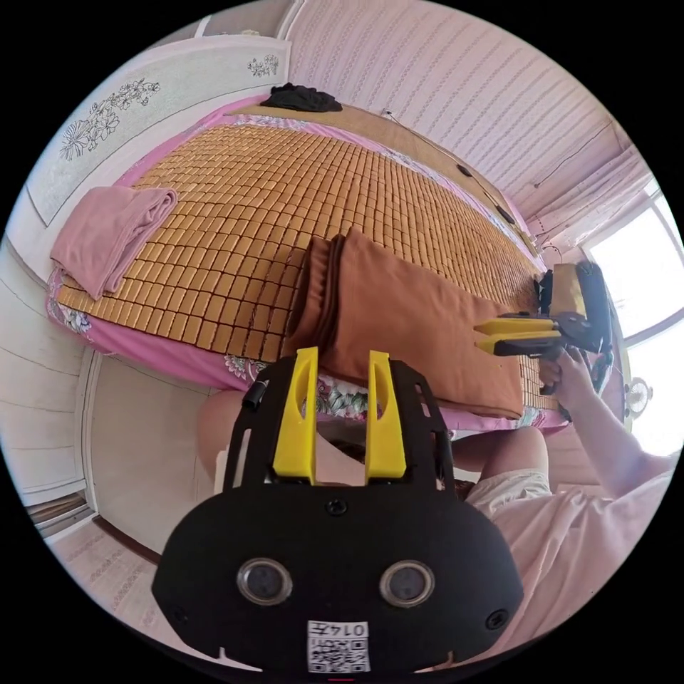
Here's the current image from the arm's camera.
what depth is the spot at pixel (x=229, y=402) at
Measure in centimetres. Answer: 26.0 centimetres.
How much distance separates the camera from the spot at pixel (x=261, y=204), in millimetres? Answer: 357 millimetres.
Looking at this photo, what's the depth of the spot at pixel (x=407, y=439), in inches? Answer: 2.8 inches.
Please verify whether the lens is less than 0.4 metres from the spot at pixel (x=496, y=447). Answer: No.
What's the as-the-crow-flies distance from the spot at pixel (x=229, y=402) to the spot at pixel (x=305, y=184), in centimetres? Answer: 53.8 centimetres.
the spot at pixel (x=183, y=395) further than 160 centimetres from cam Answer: No.
